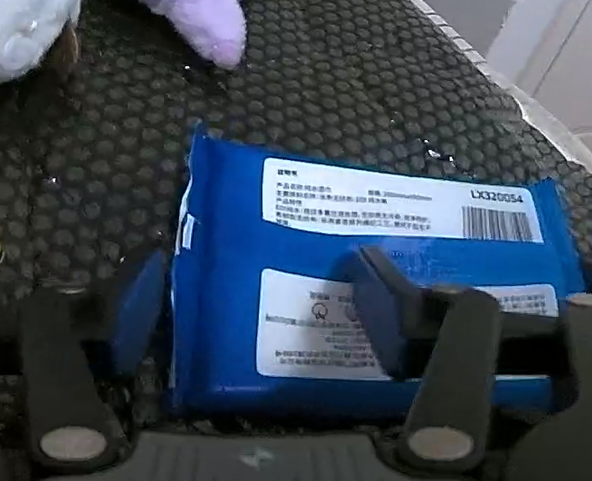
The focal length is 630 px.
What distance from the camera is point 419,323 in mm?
112

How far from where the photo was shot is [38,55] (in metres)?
0.17

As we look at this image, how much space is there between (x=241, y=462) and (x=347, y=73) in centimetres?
21.3

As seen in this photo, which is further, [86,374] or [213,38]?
[213,38]

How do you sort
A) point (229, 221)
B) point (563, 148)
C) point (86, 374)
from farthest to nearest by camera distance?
point (563, 148) > point (229, 221) > point (86, 374)

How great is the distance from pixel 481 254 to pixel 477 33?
0.67 metres

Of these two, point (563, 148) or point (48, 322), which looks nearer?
point (48, 322)

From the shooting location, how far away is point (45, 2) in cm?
16.3

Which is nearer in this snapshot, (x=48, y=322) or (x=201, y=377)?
(x=48, y=322)

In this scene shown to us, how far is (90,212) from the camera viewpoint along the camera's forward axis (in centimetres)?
17.5

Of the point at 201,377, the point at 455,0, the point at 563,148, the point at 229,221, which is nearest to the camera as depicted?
the point at 201,377

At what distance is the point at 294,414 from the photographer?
0.15 m

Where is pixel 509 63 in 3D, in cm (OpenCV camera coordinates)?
(29.7, -23.3, 79.9)

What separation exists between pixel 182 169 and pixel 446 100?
4.89 inches

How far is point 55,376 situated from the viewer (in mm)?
78

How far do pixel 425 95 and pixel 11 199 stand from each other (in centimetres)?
17.1

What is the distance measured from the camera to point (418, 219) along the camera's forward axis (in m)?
0.18

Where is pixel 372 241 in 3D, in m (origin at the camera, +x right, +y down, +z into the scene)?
(0.021, 0.001, 0.176)

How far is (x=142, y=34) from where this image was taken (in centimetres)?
22.6

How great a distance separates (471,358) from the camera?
87 millimetres

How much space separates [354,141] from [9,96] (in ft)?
0.41

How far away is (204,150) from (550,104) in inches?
34.90

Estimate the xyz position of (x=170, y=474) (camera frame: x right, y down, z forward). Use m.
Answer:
(-0.012, 0.023, 0.057)
